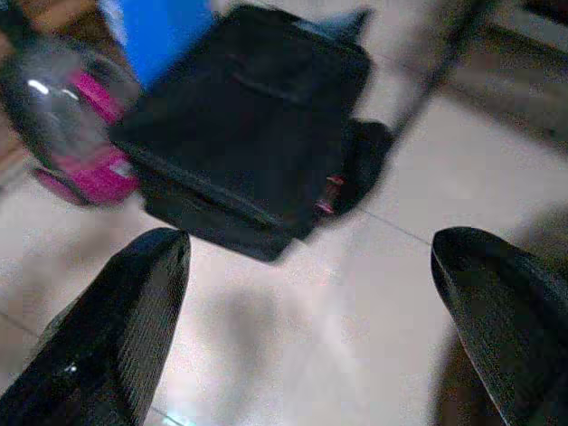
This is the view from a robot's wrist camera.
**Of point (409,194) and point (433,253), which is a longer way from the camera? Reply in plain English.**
Point (409,194) lies farther out.

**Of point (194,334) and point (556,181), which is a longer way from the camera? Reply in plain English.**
Point (556,181) lies farther out.

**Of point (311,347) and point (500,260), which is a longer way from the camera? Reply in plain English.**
Point (311,347) lies farther out.

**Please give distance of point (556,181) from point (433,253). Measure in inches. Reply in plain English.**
approx 41.0 inches

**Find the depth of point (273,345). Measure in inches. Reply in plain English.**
Its depth is about 27.6 inches.

